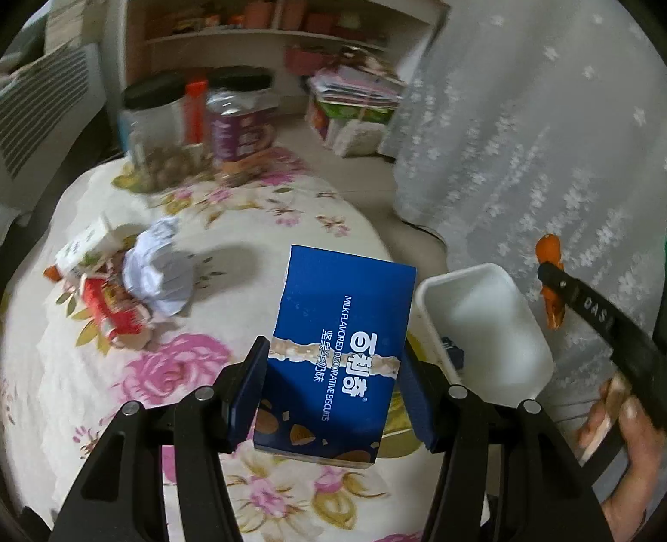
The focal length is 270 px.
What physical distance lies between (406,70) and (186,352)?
1095mm

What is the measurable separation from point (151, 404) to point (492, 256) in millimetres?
666

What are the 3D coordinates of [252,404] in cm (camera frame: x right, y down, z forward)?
(-2.9, 4.8, 8.3)

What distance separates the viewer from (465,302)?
464 mm

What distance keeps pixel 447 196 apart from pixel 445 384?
2.265 ft

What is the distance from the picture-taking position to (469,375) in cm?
47.7

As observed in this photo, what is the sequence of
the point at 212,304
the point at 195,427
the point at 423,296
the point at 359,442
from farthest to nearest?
the point at 423,296 → the point at 212,304 → the point at 359,442 → the point at 195,427

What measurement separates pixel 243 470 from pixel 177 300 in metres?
0.17

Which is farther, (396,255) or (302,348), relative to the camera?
(396,255)

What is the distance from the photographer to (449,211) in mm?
697

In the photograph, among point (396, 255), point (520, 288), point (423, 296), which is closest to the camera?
point (423, 296)

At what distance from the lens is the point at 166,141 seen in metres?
0.29

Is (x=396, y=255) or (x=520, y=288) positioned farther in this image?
(x=396, y=255)

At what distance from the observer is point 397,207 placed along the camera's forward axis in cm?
77.2

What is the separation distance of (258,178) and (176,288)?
223 mm

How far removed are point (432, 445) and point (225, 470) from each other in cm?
19.8

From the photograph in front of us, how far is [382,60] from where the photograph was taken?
0.73 m

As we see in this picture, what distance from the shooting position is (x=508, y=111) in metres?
0.43

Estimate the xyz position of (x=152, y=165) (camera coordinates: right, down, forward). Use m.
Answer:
(-0.264, -0.156, 0.301)

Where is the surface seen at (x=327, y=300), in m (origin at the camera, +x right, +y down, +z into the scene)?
(-0.003, 0.012, 0.107)

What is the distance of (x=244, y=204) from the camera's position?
1.112 feet

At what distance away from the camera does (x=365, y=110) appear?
824 mm

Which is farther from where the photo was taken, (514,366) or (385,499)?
(514,366)
